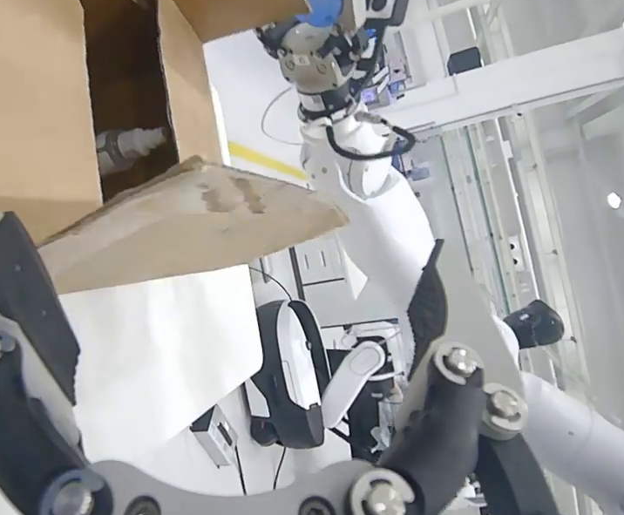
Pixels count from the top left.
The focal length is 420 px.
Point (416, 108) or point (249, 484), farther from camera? Point (416, 108).
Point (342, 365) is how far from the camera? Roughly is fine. 2.1 m.
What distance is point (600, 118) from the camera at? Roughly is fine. 5.6 m.
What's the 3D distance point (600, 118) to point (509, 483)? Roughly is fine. 6.8 m.
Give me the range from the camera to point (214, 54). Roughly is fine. 2.5 m.
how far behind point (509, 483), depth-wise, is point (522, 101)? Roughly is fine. 5.1 m.
